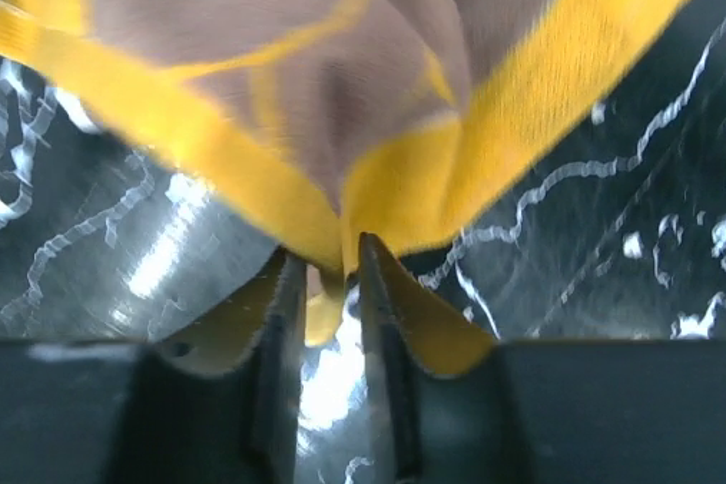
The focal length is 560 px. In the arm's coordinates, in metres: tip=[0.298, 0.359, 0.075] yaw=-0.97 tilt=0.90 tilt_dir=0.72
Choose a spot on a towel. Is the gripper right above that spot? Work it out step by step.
Towel: pixel (347, 23)
Going straight down, the gripper lands at: (331, 246)
Error right in the picture ≈ 0.004 m
Error up in the picture ≈ 0.062 m
Picture right, in the arm's axes = (cos(yaw), sin(yaw)) = (cos(-0.97), sin(-0.97)) = (0.565, -0.825)
Picture up, in the arm's axes = (-sin(yaw), cos(yaw)) = (0.825, 0.565)
Move = error right * picture right + error up * picture up = 0.004 * (0.565, -0.825) + 0.062 * (0.825, 0.565) = (0.053, 0.032) m
Goal = tip + move = (0.298, 0.359) + (0.053, 0.032) = (0.351, 0.391) m
Distance to move = sqrt(0.053^2 + 0.032^2) = 0.062 m
Lined up (within 0.02 m)? 0.062 >= 0.02, so no
